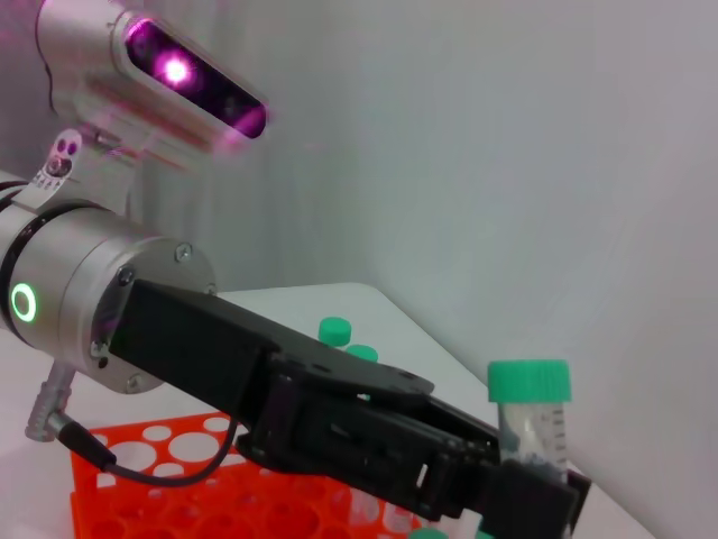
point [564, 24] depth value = 54.4 centimetres.
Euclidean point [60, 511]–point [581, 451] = 39.4 centimetres.
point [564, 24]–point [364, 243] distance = 37.2 centimetres.
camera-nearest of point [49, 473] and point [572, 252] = Point [49, 473].
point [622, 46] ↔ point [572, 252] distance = 15.9 centimetres.
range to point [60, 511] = 43.4 centimetres.
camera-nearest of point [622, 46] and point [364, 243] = Point [622, 46].
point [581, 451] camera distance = 56.6 centimetres.
